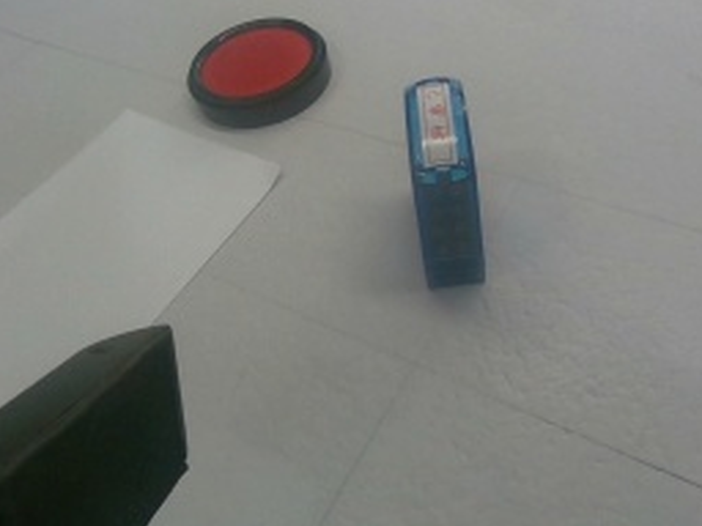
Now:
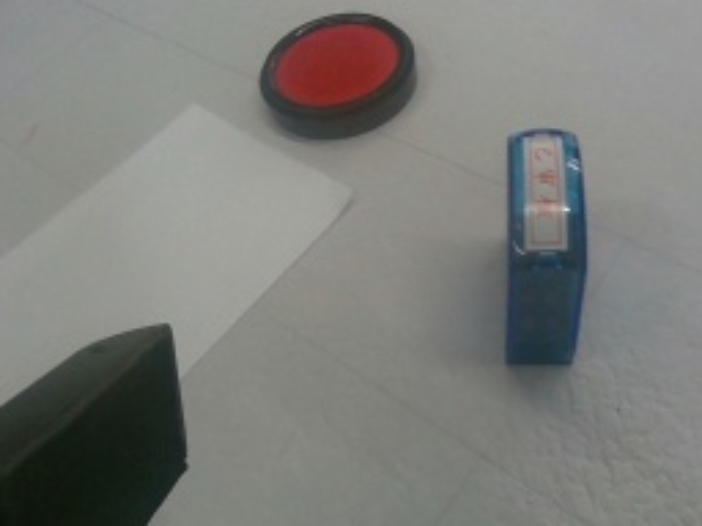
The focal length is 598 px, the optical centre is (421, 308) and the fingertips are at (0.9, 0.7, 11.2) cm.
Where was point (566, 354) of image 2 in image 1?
[478, 273]
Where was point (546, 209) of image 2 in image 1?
[438, 137]
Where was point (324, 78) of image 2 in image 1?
[247, 73]
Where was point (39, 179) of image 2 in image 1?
out of view
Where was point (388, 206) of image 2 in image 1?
[314, 176]
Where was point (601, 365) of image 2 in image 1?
[510, 280]
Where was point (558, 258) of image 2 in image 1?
[452, 172]
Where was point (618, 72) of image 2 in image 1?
[503, 48]
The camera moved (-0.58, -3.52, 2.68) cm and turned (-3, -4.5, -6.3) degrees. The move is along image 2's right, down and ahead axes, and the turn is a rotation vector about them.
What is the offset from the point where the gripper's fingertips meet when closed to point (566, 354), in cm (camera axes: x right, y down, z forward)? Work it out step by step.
Match in image 1: (478, 273)
Lens distortion: small
Corrected for the turn = (478, 273) rotated by (3, 4.5, 6.3) degrees = (531, 250)
Disparity in y = 250 - 354 = -104 px
Pixels from centre = 250 - 308 = -58 px
Depth = (focal length × move down - pixels from centre × move ahead) / disparity = (598 × (-3.52) - (-58) × 2.68) / (-104) = (-2104.96 - (-155.44)) / (-104) = -1949.52 / (-104) = 18.7 cm
Right of the camera = (x - centre x) × depth / focal length = (566 - 421) × 18.7 / 598 = 4.5 cm
Down from the camera = (y - centre y) × depth / focal length = (354 - 308) × 18.7 / 598 = 1.4 cm
From the fingertips = (right, down, depth) - fingertips = (4.5, 1.4, 18.7) - (0.9, 0.7, 11.2) = (3.6, 0.7, 7.5) cm
Between the fingers? no
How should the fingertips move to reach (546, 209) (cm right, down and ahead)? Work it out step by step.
Match in image 1: (438, 137)
Lens distortion: small
Corrected for the turn = (438, 137) rotated by (3, 4.5, 6.3) degrees = (507, 107)
Disparity in y = 107 - 209 = -102 px
Pixels from centre = 107 - 308 = -201 px
Depth = (focal length × move down - pixels from centre × move ahead) / disparity = (598 × (-3.52) - (-201) × 2.68) / (-102) = (-2104.96 - (-538.68)) / (-102) = -1566.28 / (-102) = 15.4 cm
Right of the camera = (x - centre x) × depth / focal length = (546 - 421) × 15.4 / 598 = 3.2 cm
Down from the camera = (y - centre y) × depth / focal length = (209 - 308) × 15.4 / 598 = -2.5 cm
From the fingertips = (right, down, depth) - fingertips = (3.2, -2.5, 15.4) - (0.9, 0.7, 11.2) = (2.3, -3.2, 4.2) cm
Between the fingers? no
